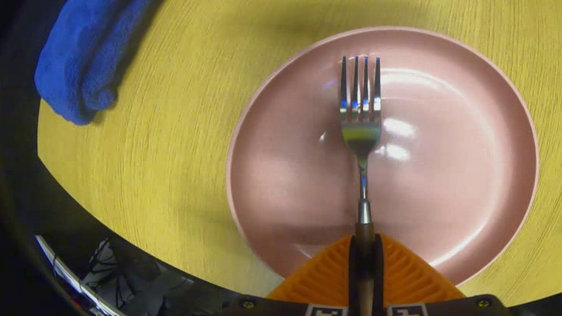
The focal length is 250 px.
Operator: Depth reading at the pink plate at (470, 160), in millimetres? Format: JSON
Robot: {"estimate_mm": 141}
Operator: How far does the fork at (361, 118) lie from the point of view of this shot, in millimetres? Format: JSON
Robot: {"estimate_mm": 137}
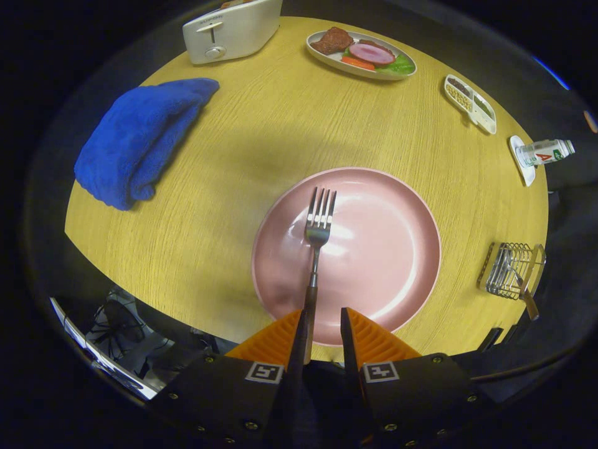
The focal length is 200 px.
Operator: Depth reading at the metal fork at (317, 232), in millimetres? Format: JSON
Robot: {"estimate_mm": 209}
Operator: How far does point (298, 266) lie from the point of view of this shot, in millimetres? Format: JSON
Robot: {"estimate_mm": 212}
